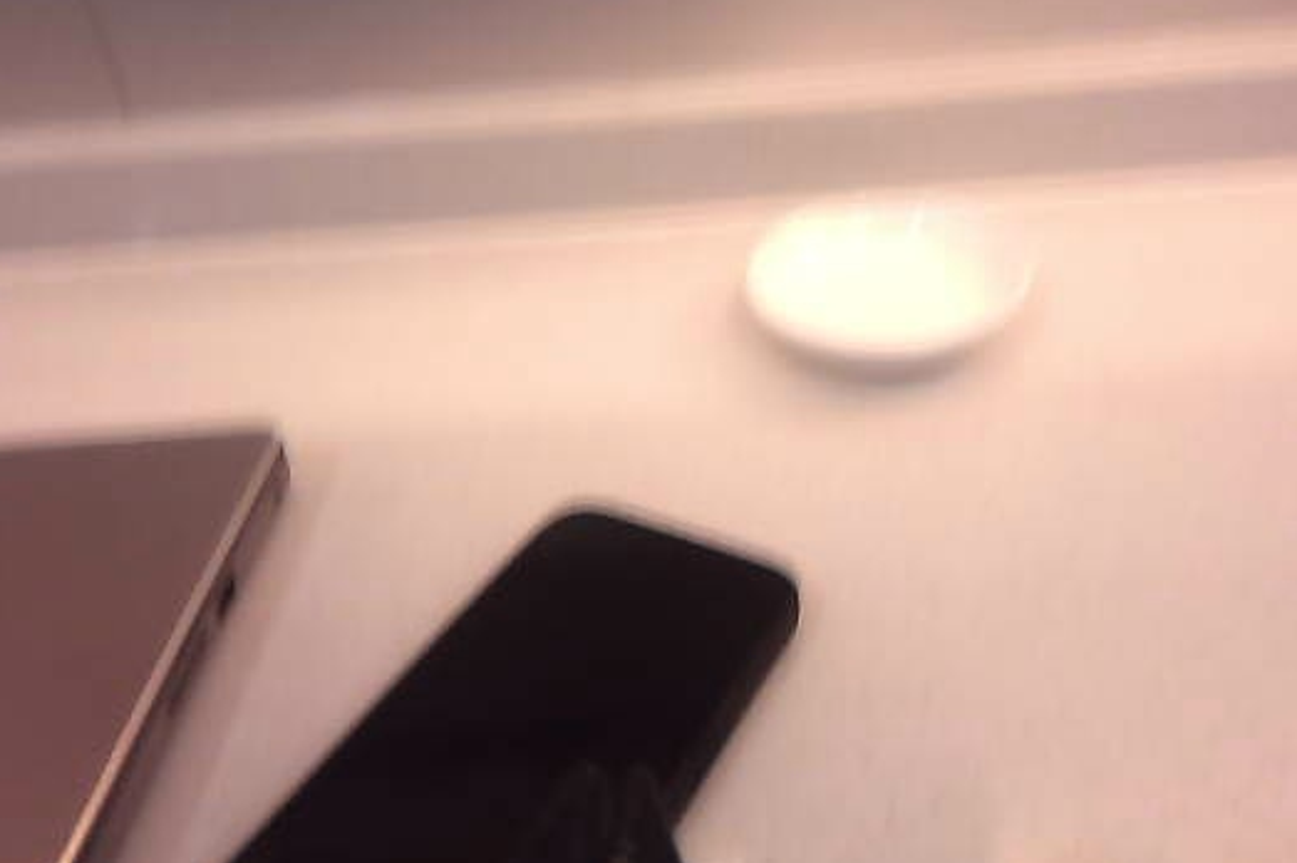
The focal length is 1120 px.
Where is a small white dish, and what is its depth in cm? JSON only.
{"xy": [884, 278], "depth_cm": 44.0}
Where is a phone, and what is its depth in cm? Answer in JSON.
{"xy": [559, 680], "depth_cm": 27.9}
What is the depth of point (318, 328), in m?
0.451
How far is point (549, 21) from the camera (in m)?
0.471
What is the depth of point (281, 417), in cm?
40.1
